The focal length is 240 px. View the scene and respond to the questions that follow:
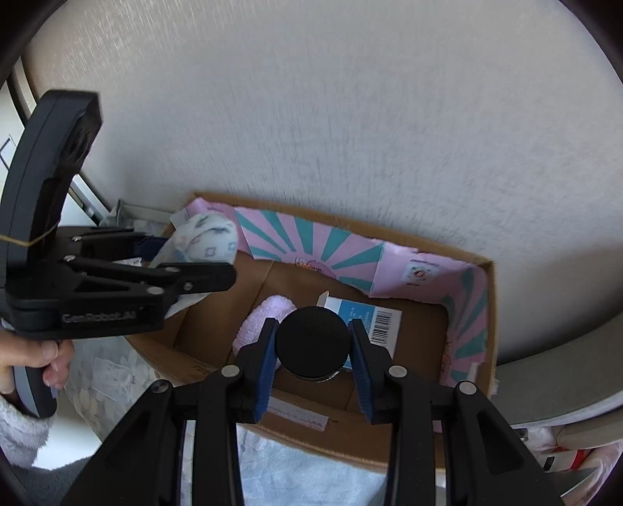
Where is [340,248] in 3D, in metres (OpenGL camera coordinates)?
(0.030, 0.011, -0.224)

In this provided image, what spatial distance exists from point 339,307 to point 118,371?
326 millimetres

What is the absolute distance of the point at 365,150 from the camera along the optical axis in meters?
0.152

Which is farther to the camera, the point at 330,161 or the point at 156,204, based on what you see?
the point at 156,204

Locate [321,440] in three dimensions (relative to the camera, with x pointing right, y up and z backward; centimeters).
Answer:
(0.8, -11.5, -12.2)

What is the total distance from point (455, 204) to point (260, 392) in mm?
178

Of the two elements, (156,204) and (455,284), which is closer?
(455,284)

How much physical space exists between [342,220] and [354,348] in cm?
13.3

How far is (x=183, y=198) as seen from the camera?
0.888 ft

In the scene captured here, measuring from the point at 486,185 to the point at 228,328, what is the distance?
28.4 cm

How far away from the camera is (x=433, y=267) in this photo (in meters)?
0.194

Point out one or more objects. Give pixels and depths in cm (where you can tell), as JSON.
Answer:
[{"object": "pink fluffy cloth", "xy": [261, 315]}, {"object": "box", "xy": [490, 311], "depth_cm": 14.1}, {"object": "sock", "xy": [206, 241]}, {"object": "carton", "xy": [373, 319], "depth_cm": 22.4}, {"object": "jar", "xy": [313, 342], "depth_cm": 10.2}]

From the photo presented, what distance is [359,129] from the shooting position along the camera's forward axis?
0.137 metres

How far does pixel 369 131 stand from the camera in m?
0.137

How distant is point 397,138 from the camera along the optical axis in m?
0.133

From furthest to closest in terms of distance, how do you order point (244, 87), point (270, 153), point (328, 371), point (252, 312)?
point (252, 312) > point (270, 153) > point (244, 87) > point (328, 371)

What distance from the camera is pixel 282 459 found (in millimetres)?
179

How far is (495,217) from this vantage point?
0.475 ft
